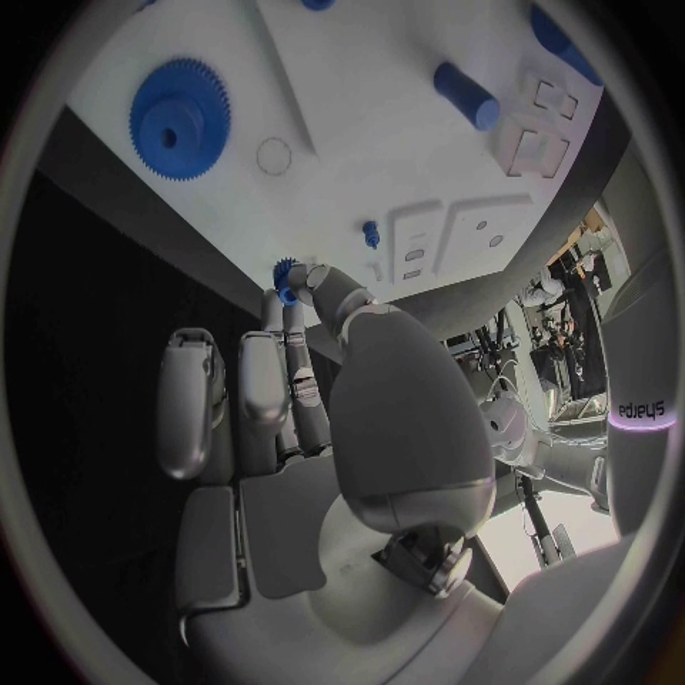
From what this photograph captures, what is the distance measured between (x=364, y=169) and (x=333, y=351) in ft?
1.285

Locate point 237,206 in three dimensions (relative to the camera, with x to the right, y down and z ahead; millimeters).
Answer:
(-73, -80, 117)

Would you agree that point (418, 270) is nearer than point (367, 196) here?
No

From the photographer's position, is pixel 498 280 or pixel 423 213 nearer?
pixel 423 213

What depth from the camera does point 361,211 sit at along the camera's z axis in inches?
5.74

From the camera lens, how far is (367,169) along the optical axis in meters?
0.111

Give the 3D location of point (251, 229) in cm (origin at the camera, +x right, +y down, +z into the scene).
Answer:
(-6.9, -7.4, 13.8)

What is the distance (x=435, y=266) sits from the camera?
22.3cm

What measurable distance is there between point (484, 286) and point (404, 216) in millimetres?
288

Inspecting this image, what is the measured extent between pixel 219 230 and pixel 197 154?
0.068 meters

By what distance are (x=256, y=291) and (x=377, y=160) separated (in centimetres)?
17.6

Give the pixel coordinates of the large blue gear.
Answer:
[181,117]

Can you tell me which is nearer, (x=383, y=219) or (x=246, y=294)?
(x=383, y=219)

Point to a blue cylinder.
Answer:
[468,96]

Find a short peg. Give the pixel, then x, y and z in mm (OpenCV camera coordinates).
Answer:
(371,233), at (30, -75, 155)

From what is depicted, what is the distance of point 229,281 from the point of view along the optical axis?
18.9 cm

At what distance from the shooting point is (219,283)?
0.609ft

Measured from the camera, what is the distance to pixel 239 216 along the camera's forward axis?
0.124 m

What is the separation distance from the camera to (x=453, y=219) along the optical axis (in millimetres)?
152

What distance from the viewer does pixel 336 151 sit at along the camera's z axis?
96 mm
